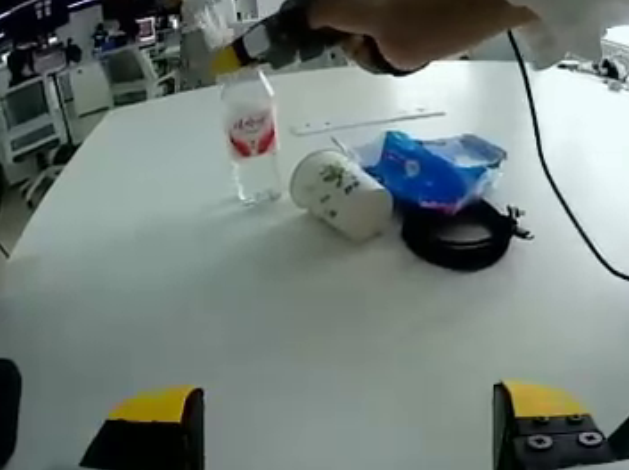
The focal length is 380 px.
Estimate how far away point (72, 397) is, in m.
0.19
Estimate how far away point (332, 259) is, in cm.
32.8
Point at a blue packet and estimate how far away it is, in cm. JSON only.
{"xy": [449, 173], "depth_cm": 37.0}
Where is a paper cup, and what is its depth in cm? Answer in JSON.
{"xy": [330, 187], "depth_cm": 33.5}
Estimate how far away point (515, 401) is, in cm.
8.9
